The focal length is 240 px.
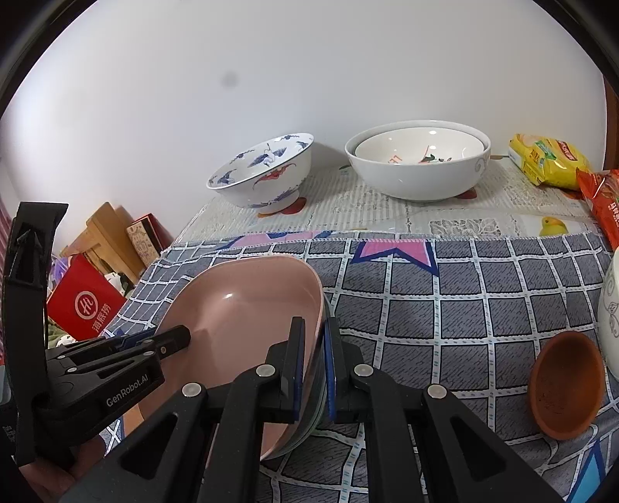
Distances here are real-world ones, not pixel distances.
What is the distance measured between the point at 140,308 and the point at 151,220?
19.11 inches

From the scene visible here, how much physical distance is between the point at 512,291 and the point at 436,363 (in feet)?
0.304

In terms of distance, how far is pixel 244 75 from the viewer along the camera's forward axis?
0.321 meters

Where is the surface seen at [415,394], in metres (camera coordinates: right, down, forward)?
(0.034, 0.044, 0.067)

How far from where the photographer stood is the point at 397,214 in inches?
10.44

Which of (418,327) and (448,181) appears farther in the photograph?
(448,181)

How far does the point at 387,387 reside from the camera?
0.221ft

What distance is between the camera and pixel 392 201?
0.287 metres

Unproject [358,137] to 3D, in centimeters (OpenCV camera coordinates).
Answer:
(6.5, -18.9, 31.7)

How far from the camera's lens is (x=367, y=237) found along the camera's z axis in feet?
0.767

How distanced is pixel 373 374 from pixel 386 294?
123 mm

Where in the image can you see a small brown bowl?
[565, 387]

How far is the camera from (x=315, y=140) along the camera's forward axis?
39.1 cm

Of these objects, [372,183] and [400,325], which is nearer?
[400,325]

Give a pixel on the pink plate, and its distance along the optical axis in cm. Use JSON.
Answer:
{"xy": [240, 317], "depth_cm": 18.1}

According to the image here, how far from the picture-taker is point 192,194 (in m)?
0.539

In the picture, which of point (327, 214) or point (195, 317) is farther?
point (327, 214)

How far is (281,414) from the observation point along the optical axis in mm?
63

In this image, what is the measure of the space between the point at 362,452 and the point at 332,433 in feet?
0.074
